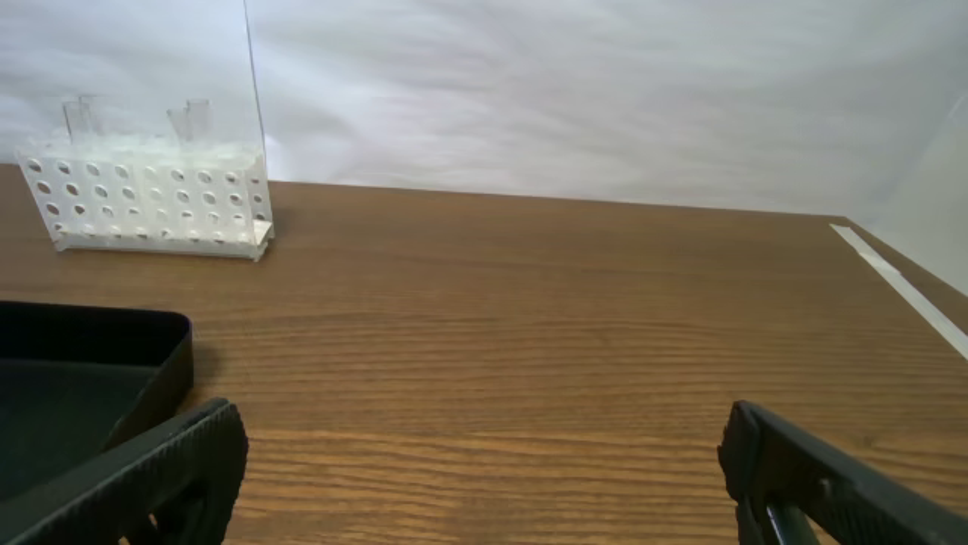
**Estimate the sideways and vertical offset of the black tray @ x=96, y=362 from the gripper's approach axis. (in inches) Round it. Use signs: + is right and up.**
(-11, -5)

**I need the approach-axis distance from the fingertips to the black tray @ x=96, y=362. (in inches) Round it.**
8

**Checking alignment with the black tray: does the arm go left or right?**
left

